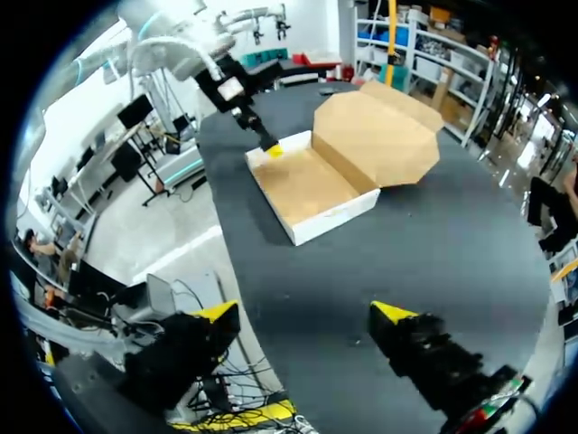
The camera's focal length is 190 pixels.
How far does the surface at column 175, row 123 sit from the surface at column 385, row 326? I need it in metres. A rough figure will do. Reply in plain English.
In the real scene, the surface at column 385, row 326 and the surface at column 175, row 123 are separated by 2.1 meters, point to point.
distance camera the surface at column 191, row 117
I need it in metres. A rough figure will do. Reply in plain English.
The surface at column 191, row 117 lies at roughly 2.2 meters from the camera.
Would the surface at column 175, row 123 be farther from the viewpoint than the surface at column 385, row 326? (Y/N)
Y
